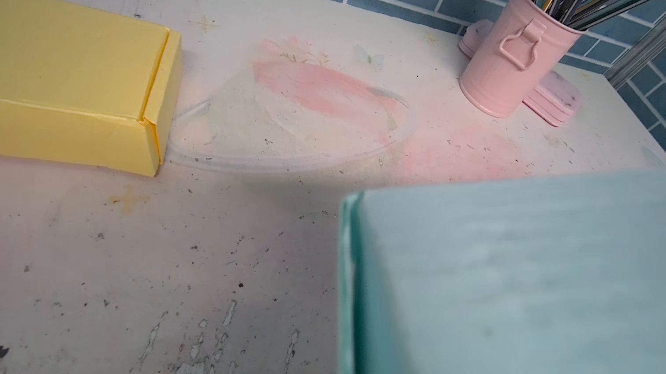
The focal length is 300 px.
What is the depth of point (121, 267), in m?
0.19
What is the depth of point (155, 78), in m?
0.21
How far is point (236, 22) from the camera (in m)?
0.34
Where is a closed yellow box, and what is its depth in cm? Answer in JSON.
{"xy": [50, 79], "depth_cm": 18.6}
